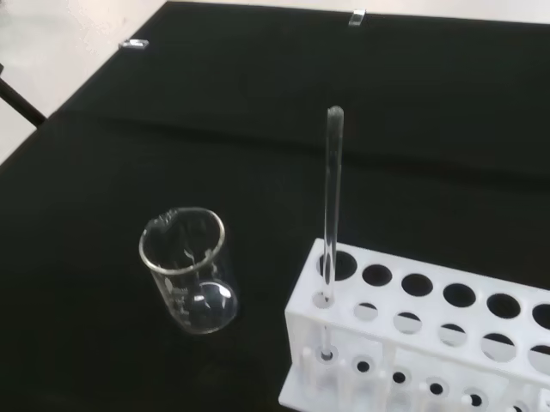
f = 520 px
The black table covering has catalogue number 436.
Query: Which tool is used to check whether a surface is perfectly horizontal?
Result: A spirit level
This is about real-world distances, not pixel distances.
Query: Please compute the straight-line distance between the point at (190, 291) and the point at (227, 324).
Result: 6.9 centimetres
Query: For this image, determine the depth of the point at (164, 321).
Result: 47.4 centimetres
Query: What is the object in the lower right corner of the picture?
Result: It is a white rack with rows of round holes for holding test tubes.
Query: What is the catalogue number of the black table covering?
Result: 436
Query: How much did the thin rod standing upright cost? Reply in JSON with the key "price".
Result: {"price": "can't tell from the photo"}
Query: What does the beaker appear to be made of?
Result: Clear glass
